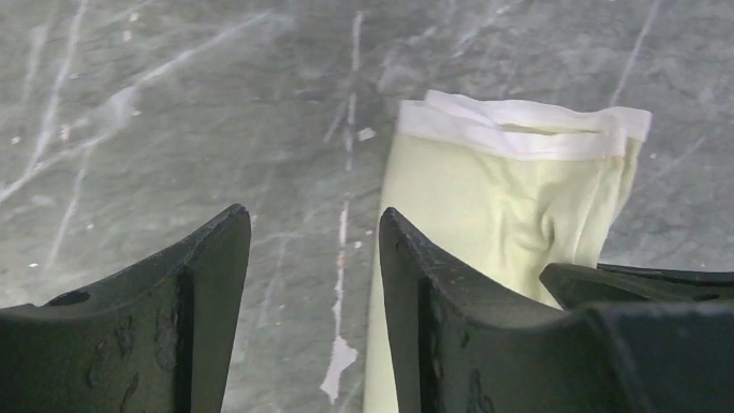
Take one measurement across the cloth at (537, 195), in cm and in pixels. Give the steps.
Real size ≈ 13.4 cm
Endpoints: (389, 162), (618, 213)
Apparent size = √((618 - 389)² + (213 - 162)²) = 235 px
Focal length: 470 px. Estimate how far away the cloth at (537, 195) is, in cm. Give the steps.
Depth = focal length · real size / apparent size = 470 · 13.4 / 235 = 26.8 cm
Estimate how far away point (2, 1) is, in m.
0.20
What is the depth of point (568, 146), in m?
0.27
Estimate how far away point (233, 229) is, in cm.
12.2
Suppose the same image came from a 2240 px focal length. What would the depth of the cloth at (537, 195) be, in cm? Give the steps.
Depth = focal length · real size / apparent size = 2240 · 13.4 / 235 = 127.7 cm
